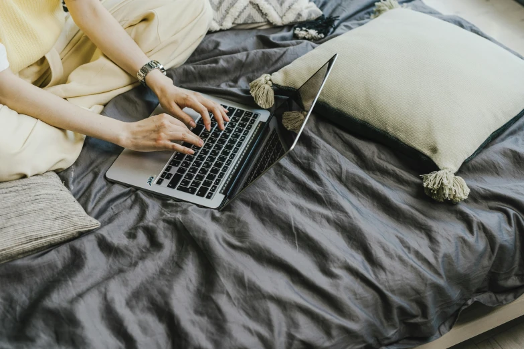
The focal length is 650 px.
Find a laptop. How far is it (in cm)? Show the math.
Position in the image: (222, 151)
Endpoints: (112, 181), (334, 61)
Span in pixels = sqrt((334 - 112)^2 + (181 - 61)^2) = 252 px
Real span: about 45.1 cm
Depth = focal length * real span / span in pixels = 650 * 45.1 / 252 = 116.3 cm
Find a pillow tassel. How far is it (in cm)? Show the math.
Position in the image: (445, 186)
Endpoints: (422, 179), (469, 192)
Span in pixels = sqrt((469 - 422)^2 + (192 - 179)^2) = 49 px
Real span: about 8.1 cm
Depth = focal length * real span / span in pixels = 650 * 8.1 / 49 = 107.4 cm
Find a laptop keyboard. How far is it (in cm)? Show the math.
Position in the image: (209, 156)
Endpoints: (176, 189), (251, 111)
Span in pixels = sqrt((251 - 176)^2 + (189 - 111)^2) = 108 px
Real span: about 19.3 cm
Depth = focal length * real span / span in pixels = 650 * 19.3 / 108 = 116.2 cm
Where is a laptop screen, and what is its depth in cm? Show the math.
Position in the image: (283, 130)
Endpoints: (229, 200), (335, 55)
Span in pixels = sqrt((335 - 229)^2 + (200 - 55)^2) = 180 px
Real span: about 31.7 cm
Depth = focal length * real span / span in pixels = 650 * 31.7 / 180 = 114.5 cm
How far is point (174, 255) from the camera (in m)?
1.057
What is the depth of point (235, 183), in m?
1.135
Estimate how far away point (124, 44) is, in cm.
126.6
